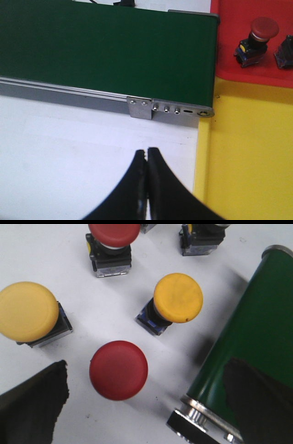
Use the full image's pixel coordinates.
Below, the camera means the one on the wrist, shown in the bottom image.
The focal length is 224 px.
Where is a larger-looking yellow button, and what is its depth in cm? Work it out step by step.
Position in the image: (29, 310)
Opposite edges: (29, 282), (29, 342)
Apparent span = 342 − 282 = 60 px
True span ≈ 3.8 cm
Distance from the camera = focal length × true span ÷ apparent span = 224 × 3.8 ÷ 60 = 14.2 cm
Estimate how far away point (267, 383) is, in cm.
7.6
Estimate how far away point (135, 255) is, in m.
0.24
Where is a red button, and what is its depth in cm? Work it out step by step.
Position in the image: (118, 369)
Opposite edges: (118, 340), (118, 400)
Apparent span = 400 − 340 = 60 px
True span ≈ 3.9 cm
Distance from the camera = focal length × true span ÷ apparent span = 224 × 3.9 ÷ 60 = 14.6 cm
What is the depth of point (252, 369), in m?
0.09
